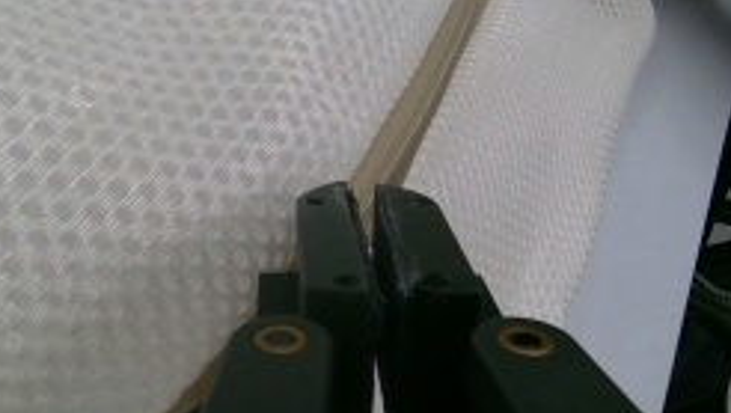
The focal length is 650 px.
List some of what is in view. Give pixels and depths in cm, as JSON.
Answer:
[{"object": "zipper", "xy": [426, 99], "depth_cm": 19.0}]

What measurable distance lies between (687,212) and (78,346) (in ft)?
0.814

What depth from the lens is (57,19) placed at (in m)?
0.134

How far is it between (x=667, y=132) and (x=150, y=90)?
226 mm

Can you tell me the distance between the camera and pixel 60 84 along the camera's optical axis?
5.05 inches

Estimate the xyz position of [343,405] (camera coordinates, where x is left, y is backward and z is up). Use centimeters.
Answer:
(0.3, -8.3, -2.6)

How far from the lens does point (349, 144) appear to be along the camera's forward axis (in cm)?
16.0

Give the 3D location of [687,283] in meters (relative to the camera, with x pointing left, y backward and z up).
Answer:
(-0.124, -0.262, -0.030)

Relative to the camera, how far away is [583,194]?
0.222m

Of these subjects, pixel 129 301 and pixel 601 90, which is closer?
pixel 129 301

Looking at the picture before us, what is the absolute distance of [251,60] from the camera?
5.72 inches

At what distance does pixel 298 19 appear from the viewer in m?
0.160

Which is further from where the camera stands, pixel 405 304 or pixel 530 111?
pixel 530 111

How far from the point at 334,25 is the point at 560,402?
12.3 cm

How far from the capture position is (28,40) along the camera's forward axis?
12.8cm

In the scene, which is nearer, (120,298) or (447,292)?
(447,292)

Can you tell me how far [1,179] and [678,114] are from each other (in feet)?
0.892

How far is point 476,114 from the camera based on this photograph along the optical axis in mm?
202
